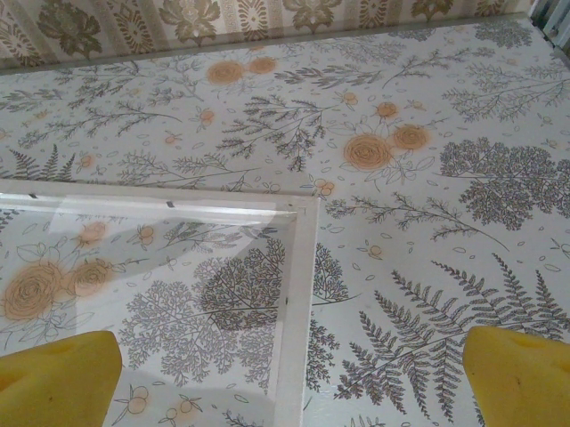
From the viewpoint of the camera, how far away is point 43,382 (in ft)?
0.218

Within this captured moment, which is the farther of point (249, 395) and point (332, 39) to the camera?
point (332, 39)

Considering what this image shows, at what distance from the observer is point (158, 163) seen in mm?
309

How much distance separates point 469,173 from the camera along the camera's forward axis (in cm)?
28.0

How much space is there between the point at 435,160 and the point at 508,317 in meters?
0.132

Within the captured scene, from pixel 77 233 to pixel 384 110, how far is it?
28.6 cm

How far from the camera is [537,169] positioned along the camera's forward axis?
0.910ft

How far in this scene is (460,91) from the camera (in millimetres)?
331

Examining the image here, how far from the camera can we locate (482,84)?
0.334 meters

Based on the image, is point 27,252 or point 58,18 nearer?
point 27,252

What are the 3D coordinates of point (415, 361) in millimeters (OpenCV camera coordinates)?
(78, 90, 210)

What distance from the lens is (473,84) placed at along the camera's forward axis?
0.335 meters

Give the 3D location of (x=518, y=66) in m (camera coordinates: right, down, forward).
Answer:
(0.232, -0.147, 0.344)

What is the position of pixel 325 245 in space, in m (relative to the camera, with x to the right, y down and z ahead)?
(0.028, 0.024, 0.255)

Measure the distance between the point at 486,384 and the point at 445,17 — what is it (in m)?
0.460

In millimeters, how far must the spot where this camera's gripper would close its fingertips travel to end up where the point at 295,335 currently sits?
136

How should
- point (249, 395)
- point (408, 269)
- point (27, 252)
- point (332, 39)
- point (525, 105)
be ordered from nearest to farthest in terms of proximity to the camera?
point (249, 395), point (408, 269), point (27, 252), point (525, 105), point (332, 39)

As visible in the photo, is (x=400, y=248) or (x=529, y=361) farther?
(x=400, y=248)

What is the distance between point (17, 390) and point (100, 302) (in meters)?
0.202

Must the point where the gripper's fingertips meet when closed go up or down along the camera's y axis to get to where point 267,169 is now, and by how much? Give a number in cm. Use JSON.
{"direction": "up", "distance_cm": 7.3}

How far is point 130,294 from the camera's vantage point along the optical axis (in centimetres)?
24.6

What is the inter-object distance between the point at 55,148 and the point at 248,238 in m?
0.218

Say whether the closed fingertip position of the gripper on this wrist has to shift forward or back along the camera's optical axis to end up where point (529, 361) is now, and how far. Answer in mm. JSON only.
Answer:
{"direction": "back", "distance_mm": 23}

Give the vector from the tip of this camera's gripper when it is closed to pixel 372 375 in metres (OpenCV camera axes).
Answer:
(0.050, 0.062, 0.115)

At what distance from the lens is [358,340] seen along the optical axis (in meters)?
0.219

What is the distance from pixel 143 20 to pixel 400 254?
0.383 meters

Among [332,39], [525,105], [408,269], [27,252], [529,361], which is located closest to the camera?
[529,361]
